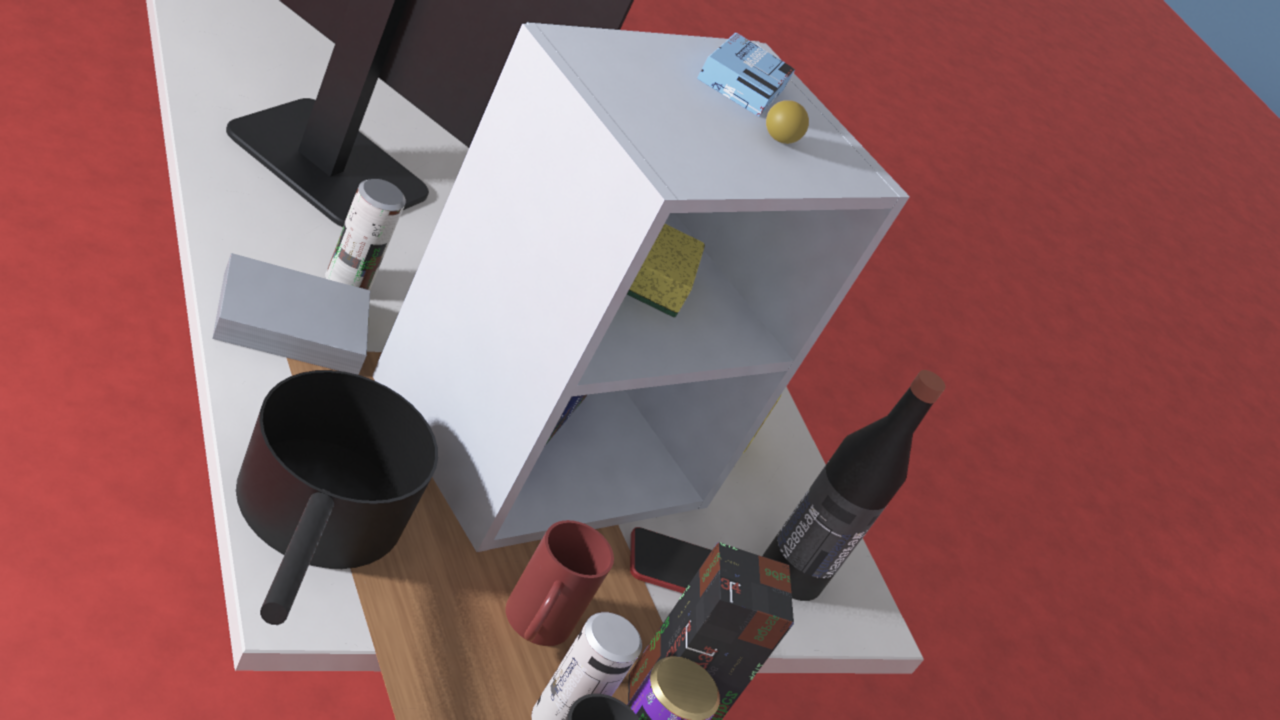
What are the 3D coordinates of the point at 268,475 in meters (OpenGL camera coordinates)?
(-0.332, -0.103, -1.340)

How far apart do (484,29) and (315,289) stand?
0.34 meters

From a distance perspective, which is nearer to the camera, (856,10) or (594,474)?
(594,474)

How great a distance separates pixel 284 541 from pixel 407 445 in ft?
0.53

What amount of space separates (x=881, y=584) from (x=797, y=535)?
0.569ft

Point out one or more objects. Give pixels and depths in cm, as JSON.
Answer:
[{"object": "sponge", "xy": [668, 271], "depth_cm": 148.9}]

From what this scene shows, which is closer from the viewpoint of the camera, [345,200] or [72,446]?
[345,200]

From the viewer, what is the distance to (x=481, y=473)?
4.797ft

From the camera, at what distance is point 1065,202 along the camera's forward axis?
444.4 cm

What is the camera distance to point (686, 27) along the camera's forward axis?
4236mm

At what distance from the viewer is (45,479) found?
2138 millimetres

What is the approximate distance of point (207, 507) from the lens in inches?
87.56

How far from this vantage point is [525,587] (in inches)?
55.28

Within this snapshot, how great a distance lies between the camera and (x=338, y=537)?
1.36m

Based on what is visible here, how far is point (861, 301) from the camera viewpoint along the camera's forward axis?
11.473ft

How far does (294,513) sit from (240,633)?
11.5 centimetres

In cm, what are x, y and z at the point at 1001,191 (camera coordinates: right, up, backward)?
(103.8, 48.4, -430.7)

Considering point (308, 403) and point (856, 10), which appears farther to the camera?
point (856, 10)
